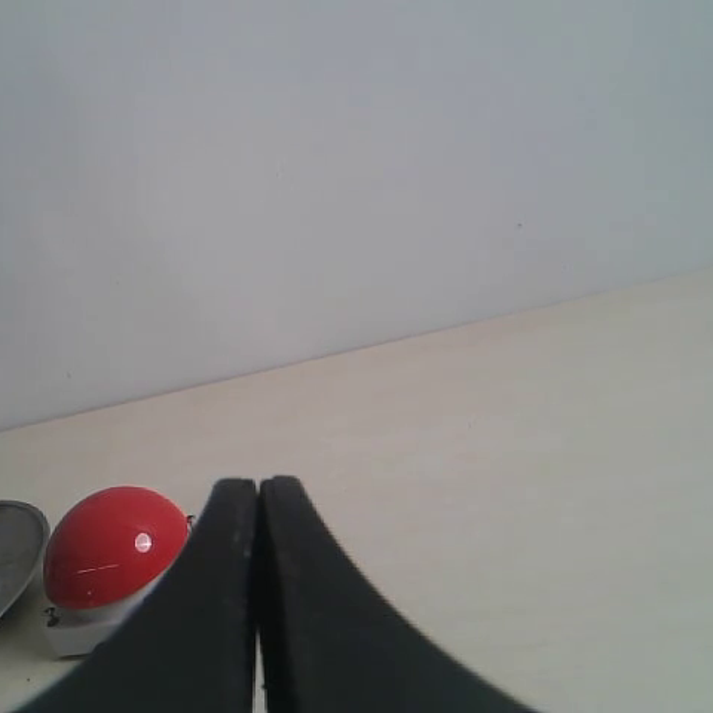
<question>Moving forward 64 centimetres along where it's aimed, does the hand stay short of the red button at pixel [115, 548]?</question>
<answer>No</answer>
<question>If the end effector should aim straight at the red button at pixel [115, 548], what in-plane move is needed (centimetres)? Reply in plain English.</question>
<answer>Shift it 7.8 centimetres left and 19.8 centimetres down.</answer>
